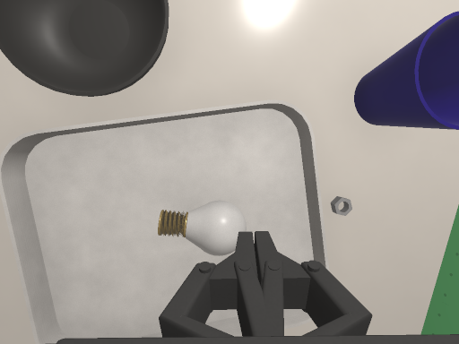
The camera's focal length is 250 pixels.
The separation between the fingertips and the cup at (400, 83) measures 7.4in.
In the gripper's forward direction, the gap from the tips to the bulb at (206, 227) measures 3.6in.
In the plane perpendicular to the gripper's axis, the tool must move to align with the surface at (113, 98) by 5.2in to the left and 1.6in up.
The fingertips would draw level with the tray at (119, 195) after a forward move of 5.4in.
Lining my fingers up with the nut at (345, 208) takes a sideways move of 4.8in to the right.
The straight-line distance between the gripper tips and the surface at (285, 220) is 6.9in.
